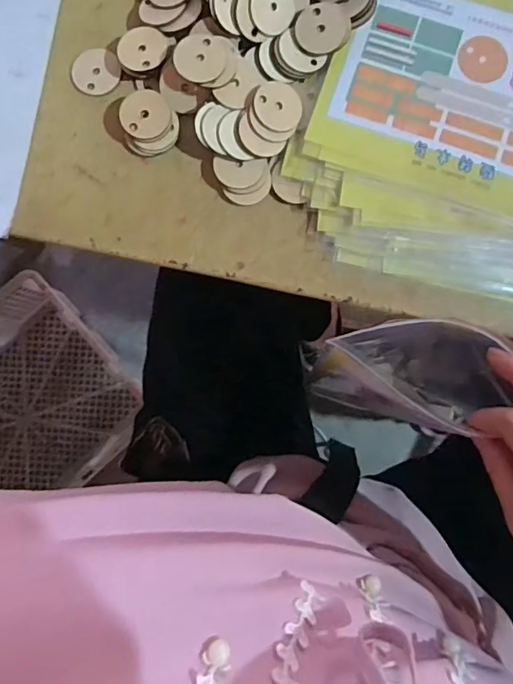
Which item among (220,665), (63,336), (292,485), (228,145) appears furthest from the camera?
(63,336)

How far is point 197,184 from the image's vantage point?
1.143 feet

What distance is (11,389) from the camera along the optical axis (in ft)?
3.529

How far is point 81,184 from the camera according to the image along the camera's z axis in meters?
0.347

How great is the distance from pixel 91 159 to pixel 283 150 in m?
0.134

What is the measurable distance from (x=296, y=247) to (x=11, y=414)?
0.920 meters

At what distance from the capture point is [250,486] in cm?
42.8

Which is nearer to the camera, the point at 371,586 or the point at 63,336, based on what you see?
the point at 371,586

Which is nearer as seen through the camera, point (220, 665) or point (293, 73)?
point (220, 665)

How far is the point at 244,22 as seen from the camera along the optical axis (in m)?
0.320

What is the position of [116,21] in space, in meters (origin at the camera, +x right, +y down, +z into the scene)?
(-0.100, -0.228, 0.342)

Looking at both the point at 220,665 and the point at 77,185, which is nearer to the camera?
the point at 220,665

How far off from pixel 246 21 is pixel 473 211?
196 mm

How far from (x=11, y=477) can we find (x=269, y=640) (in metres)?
0.950

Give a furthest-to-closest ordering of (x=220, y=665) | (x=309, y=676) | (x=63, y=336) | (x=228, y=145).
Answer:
1. (x=63, y=336)
2. (x=228, y=145)
3. (x=309, y=676)
4. (x=220, y=665)

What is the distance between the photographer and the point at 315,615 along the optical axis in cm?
29.1

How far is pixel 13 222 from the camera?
0.343 meters

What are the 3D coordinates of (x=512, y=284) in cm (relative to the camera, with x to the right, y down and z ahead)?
(17.4, -4.1, 35.3)

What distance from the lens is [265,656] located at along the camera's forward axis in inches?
10.61

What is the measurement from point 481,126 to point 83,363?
920 millimetres

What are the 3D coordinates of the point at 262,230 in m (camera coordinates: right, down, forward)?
(0.004, -0.078, 0.350)

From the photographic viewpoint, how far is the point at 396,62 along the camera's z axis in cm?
33.5

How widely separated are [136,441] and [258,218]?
26.8 centimetres
